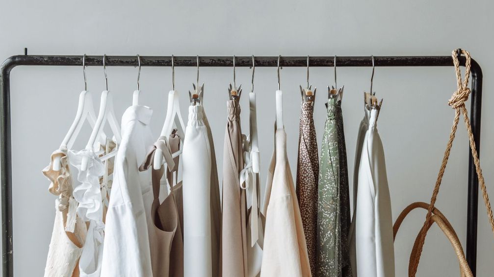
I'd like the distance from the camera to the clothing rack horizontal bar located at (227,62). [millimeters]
about 1279 millimeters
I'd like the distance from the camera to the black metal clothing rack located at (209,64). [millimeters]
about 1279 millimeters
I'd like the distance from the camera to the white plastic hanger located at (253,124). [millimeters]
about 1184 millimeters
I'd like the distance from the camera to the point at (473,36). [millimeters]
about 1747 millimeters
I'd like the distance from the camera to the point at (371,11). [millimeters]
about 1743 millimeters
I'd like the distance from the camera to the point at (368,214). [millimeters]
about 1181 millimeters
